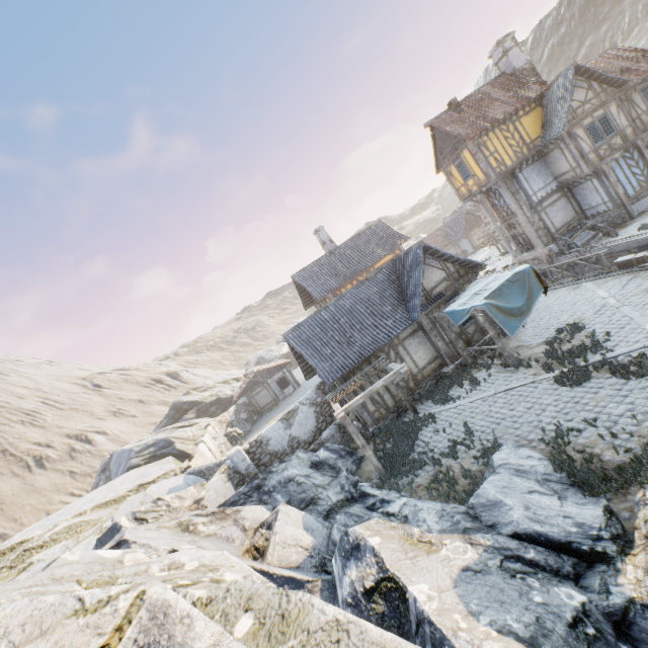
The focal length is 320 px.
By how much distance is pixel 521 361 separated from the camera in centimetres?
1335

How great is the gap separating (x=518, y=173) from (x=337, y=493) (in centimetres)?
2331

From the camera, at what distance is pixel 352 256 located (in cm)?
2789

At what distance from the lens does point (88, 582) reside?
5.00 metres

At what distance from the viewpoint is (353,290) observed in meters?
18.0

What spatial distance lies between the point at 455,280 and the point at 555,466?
11128 millimetres

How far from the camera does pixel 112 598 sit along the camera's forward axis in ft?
11.8

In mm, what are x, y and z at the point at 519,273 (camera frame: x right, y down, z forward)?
(8177, -2092, 13523)

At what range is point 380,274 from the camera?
60.1ft

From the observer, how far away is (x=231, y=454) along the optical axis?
15.2m

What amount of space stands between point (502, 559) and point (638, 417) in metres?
5.27

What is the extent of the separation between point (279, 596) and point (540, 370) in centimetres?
1168

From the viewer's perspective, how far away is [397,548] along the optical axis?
20.5 feet

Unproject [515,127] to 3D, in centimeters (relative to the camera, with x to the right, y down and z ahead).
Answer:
(1270, -1304, 2145)

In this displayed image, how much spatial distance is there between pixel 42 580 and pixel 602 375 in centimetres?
1401

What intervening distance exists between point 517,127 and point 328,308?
1805cm

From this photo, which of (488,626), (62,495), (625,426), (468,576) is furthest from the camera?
(62,495)

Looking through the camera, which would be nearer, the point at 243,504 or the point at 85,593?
the point at 85,593

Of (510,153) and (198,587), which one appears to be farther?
(510,153)

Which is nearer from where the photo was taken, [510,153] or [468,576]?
[468,576]

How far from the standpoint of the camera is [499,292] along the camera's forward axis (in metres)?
13.3

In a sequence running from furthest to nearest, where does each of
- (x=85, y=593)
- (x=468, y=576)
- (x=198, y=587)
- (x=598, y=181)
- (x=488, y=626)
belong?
(x=598, y=181), (x=468, y=576), (x=198, y=587), (x=488, y=626), (x=85, y=593)

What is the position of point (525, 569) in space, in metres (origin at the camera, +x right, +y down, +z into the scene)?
(3.52, 4.28, 5.64)
